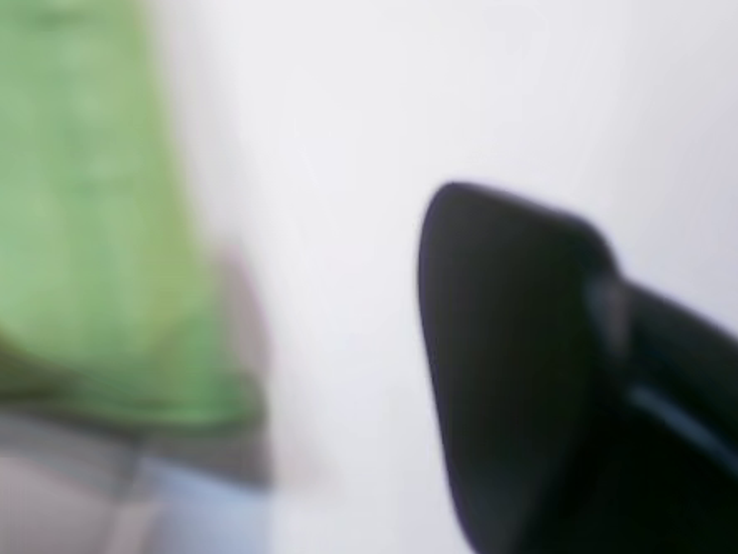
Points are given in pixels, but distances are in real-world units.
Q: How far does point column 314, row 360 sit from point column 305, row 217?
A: The segment joining point column 305, row 217 and point column 314, row 360 has a length of 0.023 m.
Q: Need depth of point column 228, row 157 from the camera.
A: From the lens, point column 228, row 157 is about 0.146 m away.
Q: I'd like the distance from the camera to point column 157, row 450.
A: The estimated depth of point column 157, row 450 from the camera is 0.140 m.
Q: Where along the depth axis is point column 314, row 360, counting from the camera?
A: The distance from the camera to point column 314, row 360 comes out to 0.151 m.
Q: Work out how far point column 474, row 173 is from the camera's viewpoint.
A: Along the camera's viewing axis, point column 474, row 173 is 0.164 m out.
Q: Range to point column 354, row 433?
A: Point column 354, row 433 has a depth from the camera of 0.154 m.
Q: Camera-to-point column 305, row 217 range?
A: The distance from the camera to point column 305, row 217 comes out to 0.151 m.
